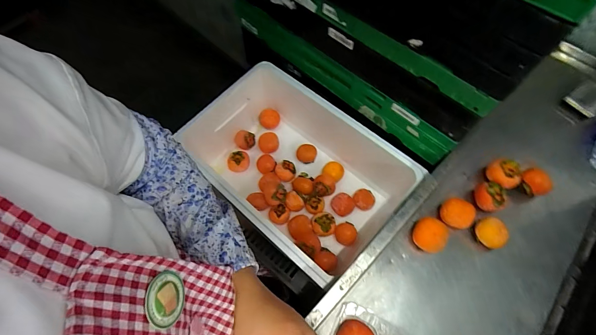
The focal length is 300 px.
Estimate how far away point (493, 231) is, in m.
0.465
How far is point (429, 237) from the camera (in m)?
0.463
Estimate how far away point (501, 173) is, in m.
0.502
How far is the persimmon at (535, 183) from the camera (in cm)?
51.3
